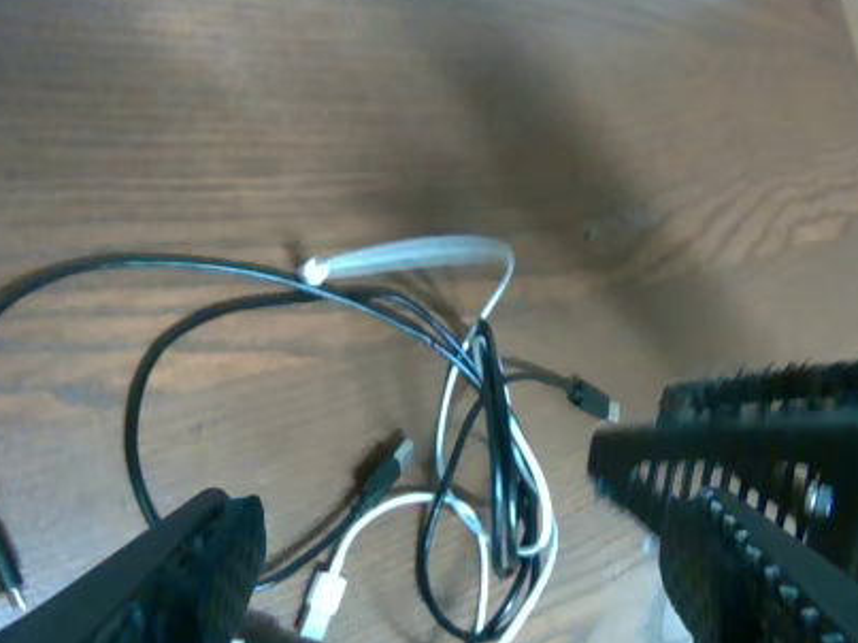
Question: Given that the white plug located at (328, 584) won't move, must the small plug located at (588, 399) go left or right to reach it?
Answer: left

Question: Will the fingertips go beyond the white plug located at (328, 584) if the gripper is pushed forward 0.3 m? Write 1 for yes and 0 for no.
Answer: 1

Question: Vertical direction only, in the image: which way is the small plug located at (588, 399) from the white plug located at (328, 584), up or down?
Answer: up

